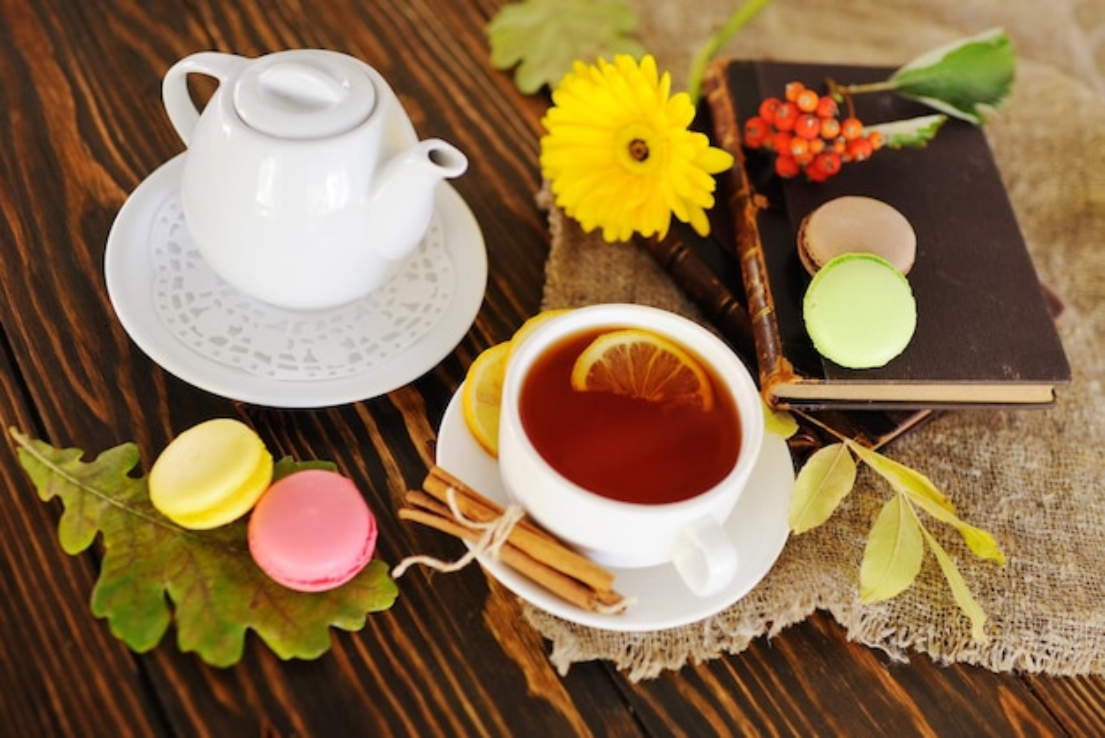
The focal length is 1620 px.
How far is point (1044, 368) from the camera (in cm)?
69.1
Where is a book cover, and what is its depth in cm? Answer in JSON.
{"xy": [945, 276], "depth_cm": 71.4}
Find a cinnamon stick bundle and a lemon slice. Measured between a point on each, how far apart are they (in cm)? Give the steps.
Cinnamon stick bundle: at (518, 544), depth ≈ 61.0 cm
Lemon slice: at (641, 369), depth ≈ 63.0 cm
Difference in the image plane ≈ 8.1 cm
Depth difference = 63.0 - 61.0 = 2.0 cm
Straight-line distance = √(difference in the image plane² + depth difference²) = √(8.1² + 2.0²) = 8.3 cm
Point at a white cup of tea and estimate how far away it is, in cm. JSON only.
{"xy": [632, 449], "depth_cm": 61.0}
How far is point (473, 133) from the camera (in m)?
0.81
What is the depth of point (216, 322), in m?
0.67
